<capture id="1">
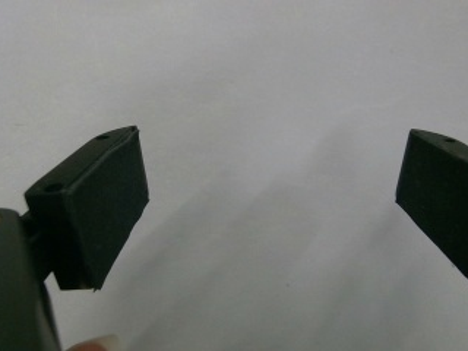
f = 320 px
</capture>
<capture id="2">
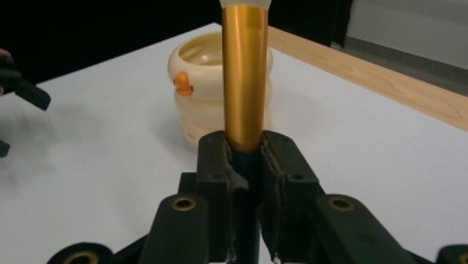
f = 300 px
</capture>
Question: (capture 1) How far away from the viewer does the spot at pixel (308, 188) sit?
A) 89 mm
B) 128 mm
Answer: B)

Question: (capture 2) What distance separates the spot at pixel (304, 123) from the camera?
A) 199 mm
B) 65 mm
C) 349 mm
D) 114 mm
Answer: C)

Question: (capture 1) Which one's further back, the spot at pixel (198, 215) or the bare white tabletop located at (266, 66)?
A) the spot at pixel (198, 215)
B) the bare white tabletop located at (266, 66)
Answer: B)

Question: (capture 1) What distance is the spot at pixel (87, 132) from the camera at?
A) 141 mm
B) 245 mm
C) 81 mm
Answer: A)

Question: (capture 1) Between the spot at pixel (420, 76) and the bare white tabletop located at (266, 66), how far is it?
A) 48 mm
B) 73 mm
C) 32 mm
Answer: B)

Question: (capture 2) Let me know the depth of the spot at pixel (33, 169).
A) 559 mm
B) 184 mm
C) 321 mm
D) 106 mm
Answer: C)

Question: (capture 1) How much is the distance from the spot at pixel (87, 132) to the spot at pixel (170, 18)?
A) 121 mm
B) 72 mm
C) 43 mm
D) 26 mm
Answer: B)

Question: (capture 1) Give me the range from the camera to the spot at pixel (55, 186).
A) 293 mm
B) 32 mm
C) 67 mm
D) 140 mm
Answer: C)

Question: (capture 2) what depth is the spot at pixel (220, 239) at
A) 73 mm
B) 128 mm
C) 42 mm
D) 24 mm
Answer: A)

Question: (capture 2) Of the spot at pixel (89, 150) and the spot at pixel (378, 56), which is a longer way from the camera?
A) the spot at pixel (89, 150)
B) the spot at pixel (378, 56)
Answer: B)

